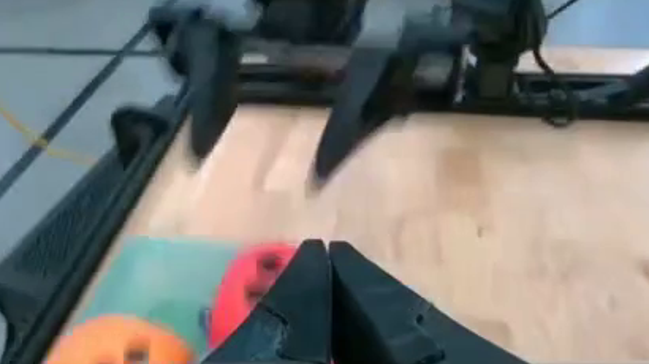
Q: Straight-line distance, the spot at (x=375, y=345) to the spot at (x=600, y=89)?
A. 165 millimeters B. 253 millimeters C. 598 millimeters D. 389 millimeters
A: C.
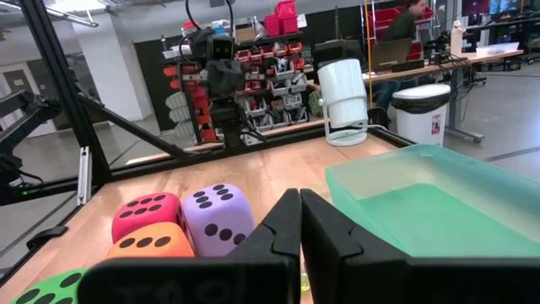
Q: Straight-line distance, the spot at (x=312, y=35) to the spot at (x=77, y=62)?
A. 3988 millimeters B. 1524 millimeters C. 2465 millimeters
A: A.
